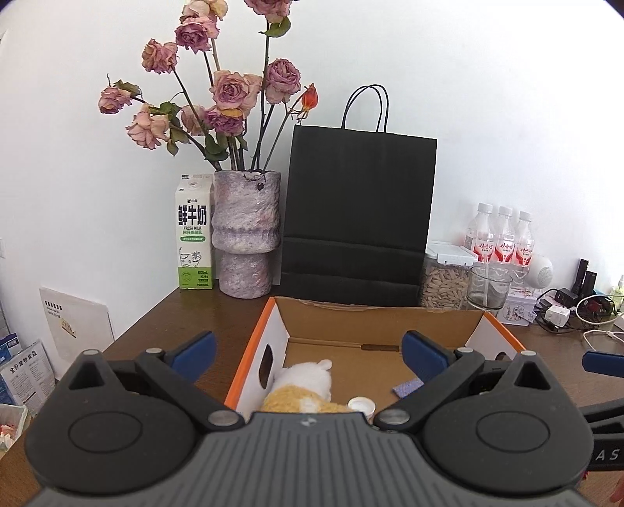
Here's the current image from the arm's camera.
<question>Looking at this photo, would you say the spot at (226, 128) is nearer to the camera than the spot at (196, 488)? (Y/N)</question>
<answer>N</answer>
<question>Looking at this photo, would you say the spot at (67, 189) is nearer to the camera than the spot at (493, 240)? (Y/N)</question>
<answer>N</answer>
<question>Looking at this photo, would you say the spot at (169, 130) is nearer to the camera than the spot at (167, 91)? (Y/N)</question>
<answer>Y</answer>
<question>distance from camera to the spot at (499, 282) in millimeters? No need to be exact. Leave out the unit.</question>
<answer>431</answer>
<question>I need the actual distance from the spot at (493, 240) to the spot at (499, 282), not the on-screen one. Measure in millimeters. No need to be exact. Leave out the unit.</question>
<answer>155</answer>
